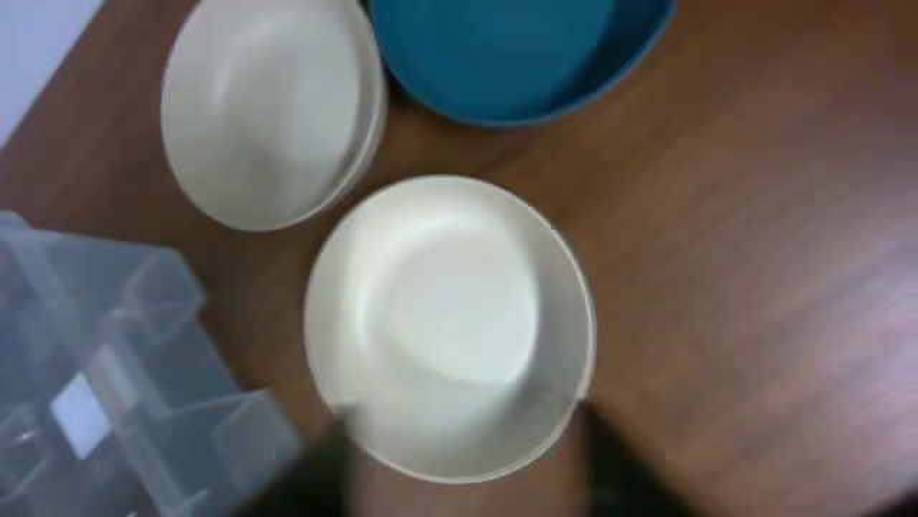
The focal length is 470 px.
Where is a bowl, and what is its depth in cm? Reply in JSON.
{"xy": [451, 318], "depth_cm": 35.6}
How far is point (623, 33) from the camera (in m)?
0.314
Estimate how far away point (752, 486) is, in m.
0.293
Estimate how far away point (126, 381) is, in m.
0.305
